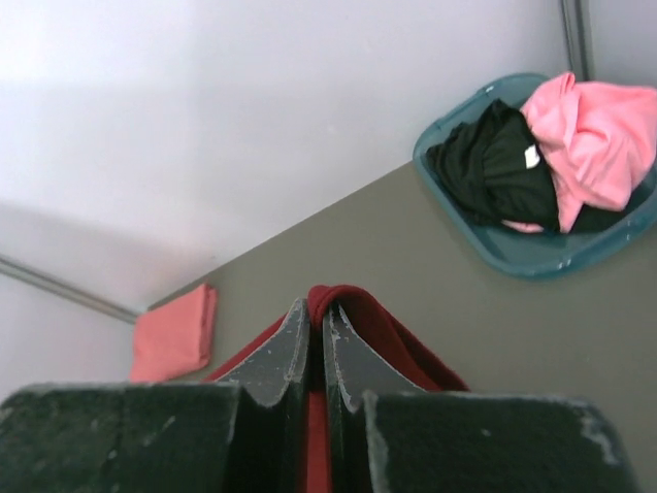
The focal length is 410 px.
Q1. From where this photo was taken, how far away is the spot at 517,131, in inches?
A1. 25.2

Q2. From where this photo was taken, how far away is the spot at 551,455, in inches?
A2. 1.2

Q3. From where this photo was taken, how far away is the spot at 323,258, in inches?
A3. 33.1

Q4. From where this photo was taken, how far away is the spot at 143,198, in inches?
A4. 32.6

Q5. From where this photo was taken, how far away is the spot at 244,164, in inches?
A5. 31.4

Q6. From where this photo was taken, how far away is the spot at 474,161, in inches?
A6. 26.5

